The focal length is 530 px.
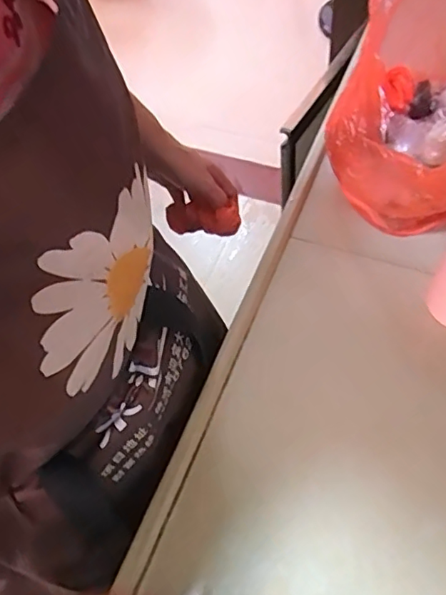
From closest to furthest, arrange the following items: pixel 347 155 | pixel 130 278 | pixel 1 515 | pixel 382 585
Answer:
pixel 130 278 → pixel 1 515 → pixel 382 585 → pixel 347 155

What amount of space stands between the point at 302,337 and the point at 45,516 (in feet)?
0.996

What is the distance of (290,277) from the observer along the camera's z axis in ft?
1.985

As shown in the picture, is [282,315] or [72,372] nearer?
[72,372]

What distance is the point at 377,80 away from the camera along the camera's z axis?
1.770 ft

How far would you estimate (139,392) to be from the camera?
15.60 inches

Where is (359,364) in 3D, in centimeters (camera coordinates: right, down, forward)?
(14.2, 6.9, 54.4)

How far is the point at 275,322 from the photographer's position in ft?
1.901

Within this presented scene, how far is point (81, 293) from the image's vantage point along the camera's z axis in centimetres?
28.3

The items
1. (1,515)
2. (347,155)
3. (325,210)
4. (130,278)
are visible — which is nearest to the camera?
(130,278)

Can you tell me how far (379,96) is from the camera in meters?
0.540

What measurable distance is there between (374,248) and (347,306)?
8.0 cm

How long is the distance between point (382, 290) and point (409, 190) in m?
0.109

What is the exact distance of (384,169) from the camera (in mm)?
555

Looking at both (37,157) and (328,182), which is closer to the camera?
(37,157)

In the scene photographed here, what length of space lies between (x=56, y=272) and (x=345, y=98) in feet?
1.458

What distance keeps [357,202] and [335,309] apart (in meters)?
0.126

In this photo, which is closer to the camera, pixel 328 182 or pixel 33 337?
pixel 33 337

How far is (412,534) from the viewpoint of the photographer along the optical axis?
44.2cm

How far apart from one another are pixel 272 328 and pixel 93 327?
31.2 centimetres

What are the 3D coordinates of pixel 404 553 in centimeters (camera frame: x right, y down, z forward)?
(15.3, 21.5, 43.3)

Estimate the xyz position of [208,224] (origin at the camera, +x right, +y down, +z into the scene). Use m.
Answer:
(-0.017, -0.087, 0.644)

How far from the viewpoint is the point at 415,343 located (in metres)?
0.541
